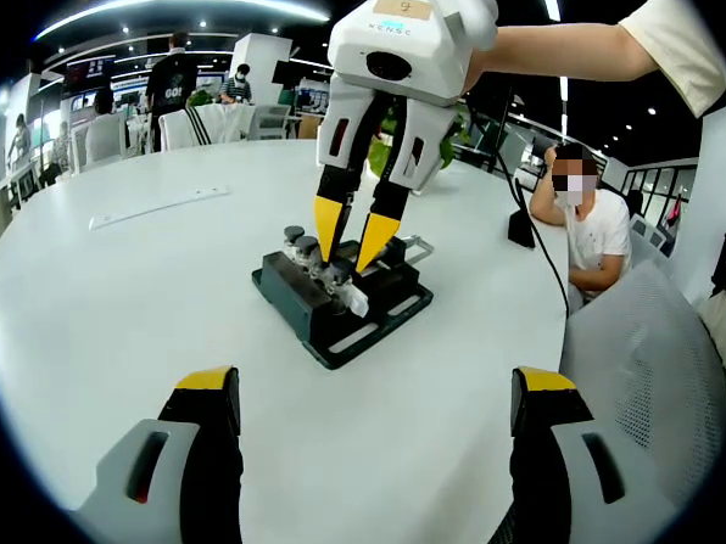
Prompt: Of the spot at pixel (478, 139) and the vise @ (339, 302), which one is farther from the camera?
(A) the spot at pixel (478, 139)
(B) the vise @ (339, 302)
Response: A

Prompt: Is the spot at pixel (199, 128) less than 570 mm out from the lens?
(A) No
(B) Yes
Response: A

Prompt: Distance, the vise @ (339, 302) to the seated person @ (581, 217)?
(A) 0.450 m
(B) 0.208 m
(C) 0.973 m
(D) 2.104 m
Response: C

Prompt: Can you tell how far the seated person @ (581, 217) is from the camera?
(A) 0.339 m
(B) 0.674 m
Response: B

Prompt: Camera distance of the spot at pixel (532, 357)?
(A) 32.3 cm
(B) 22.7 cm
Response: B

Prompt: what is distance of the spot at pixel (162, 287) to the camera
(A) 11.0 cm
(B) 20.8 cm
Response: B

